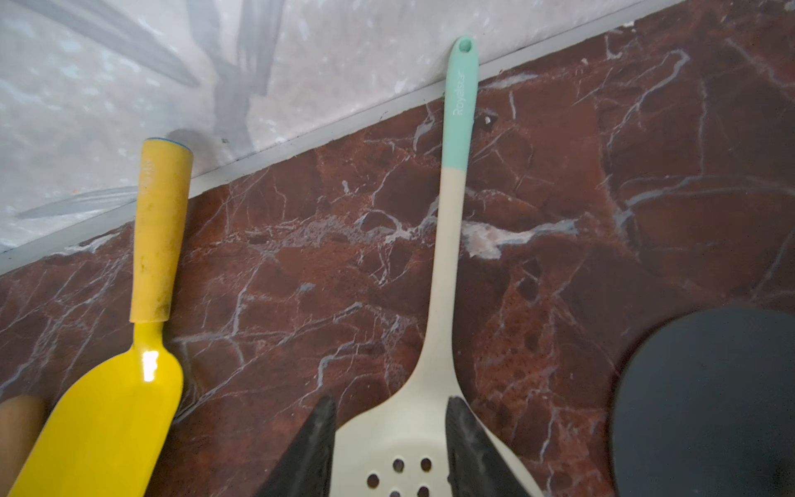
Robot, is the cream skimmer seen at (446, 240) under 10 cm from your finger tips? yes
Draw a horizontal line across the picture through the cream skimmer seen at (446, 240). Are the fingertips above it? no
